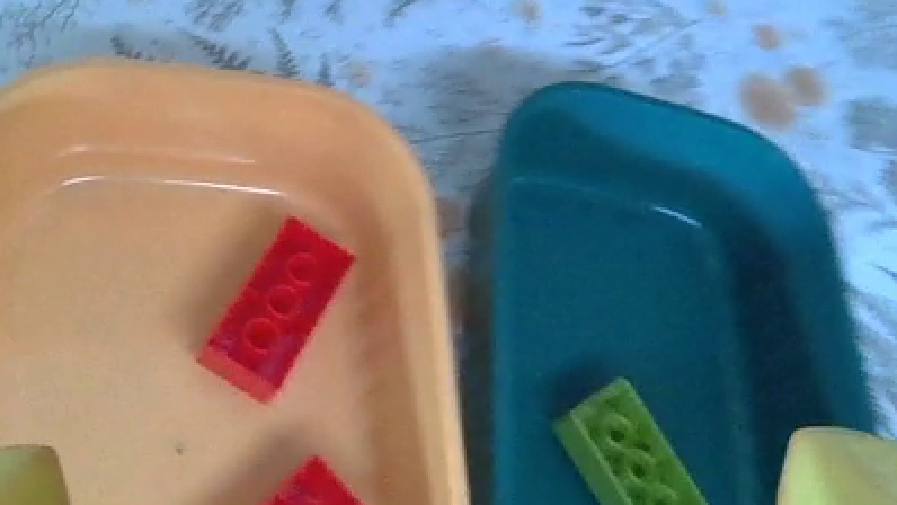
Compared with the left side of the image, does the right side show less or more of the dark teal tub near (656, 251)?
more
Turning the image 90 degrees counterclockwise, in which half would the orange tub near (116, 195) land, bottom or top?
bottom
Which side edge, left or right, would the red lego near (251, 350) leave the frame through if it took the shortest horizontal path out?
left
If this photo were placed immediately to the right of another photo, would the red lego near (251, 350) be closer to the join than to this photo's outer edge?
yes
